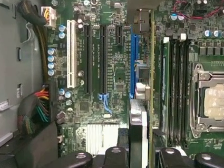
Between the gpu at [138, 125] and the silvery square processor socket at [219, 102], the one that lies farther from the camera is the silvery square processor socket.
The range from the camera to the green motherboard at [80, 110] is 29 centimetres.
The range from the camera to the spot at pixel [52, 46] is 28 centimetres.
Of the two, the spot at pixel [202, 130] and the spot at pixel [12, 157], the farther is the spot at pixel [202, 130].
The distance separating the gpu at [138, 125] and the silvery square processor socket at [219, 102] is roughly 19 centimetres.
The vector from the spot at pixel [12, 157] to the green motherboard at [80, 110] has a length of 12 centimetres.
